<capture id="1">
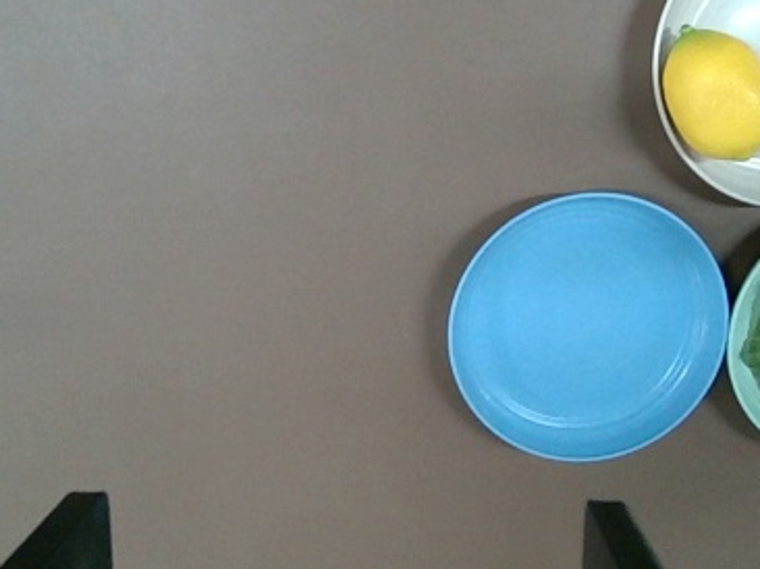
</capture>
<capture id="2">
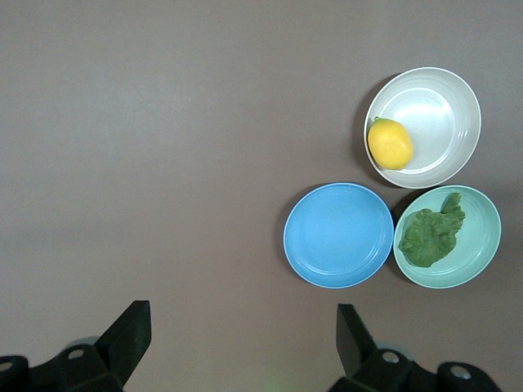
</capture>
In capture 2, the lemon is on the right.
